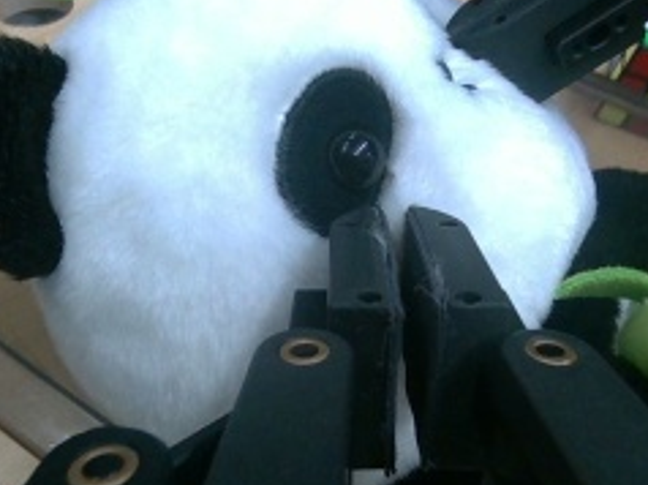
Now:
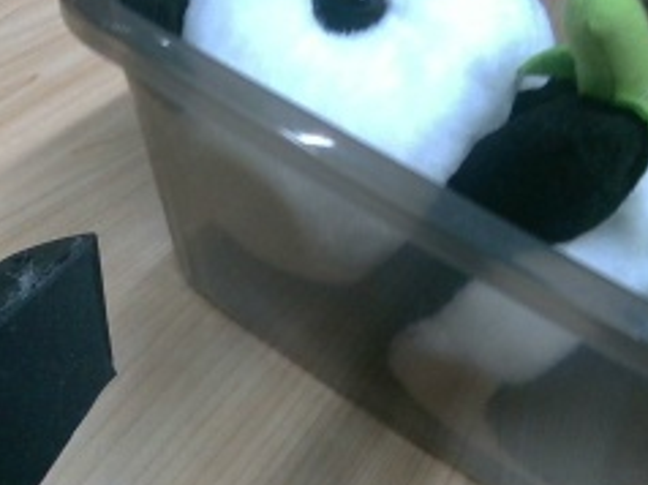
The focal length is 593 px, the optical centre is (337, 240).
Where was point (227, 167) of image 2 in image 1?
hidden
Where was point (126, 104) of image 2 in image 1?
hidden
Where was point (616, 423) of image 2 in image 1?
out of view
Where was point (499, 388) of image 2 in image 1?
out of view
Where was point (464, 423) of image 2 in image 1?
out of view
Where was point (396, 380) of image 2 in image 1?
out of view
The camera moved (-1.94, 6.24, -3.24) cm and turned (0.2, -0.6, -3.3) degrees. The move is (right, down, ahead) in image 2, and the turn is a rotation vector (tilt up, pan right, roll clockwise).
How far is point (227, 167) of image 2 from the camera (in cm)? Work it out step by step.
Match in image 1: hidden, so can't triangulate
Estimated depth: about 16.3 cm
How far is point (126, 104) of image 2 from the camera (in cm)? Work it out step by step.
Match in image 1: hidden, so can't triangulate
Estimated depth: about 30.4 cm
